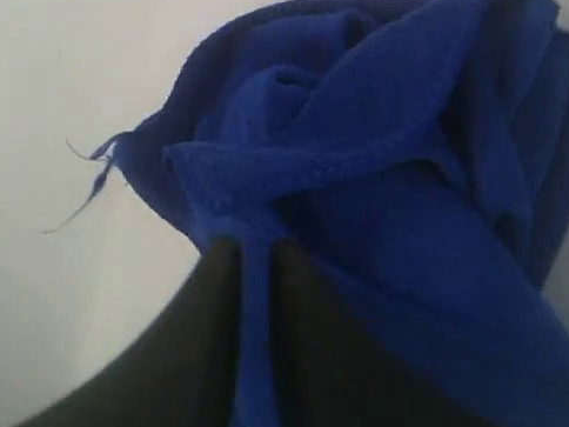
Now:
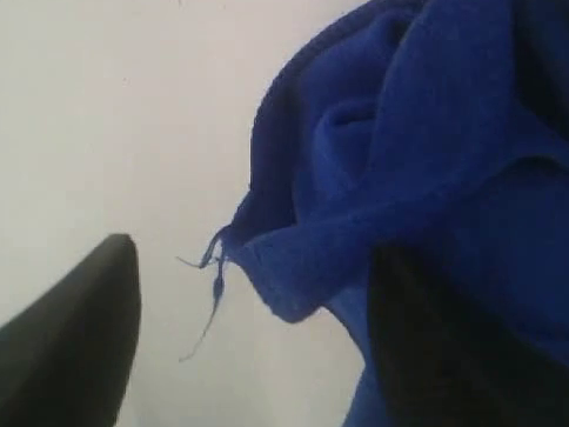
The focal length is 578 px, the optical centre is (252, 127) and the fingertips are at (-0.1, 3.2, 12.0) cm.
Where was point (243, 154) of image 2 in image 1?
[170, 75]
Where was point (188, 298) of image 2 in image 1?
[61, 184]
